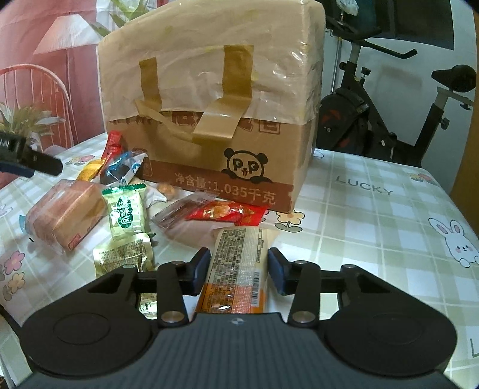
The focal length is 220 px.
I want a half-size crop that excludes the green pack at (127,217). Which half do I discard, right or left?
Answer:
Left
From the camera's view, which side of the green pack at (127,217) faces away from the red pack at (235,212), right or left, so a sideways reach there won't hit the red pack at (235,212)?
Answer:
Left
